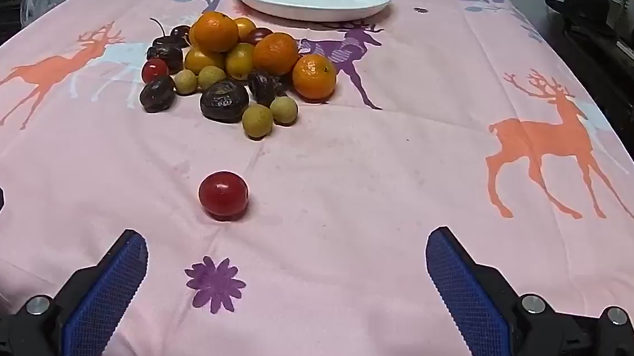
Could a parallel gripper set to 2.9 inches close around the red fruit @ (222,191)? yes
